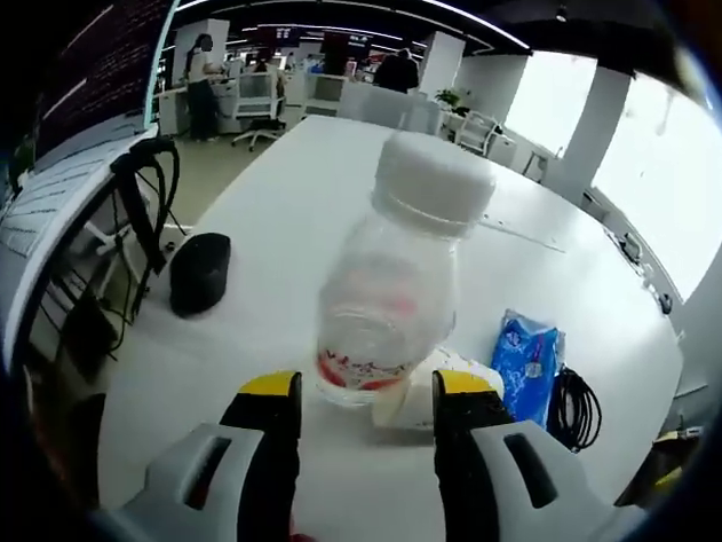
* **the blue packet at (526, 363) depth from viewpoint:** 18 cm.
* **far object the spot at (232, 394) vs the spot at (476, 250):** The spot at (476, 250).
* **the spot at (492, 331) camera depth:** 24 cm.
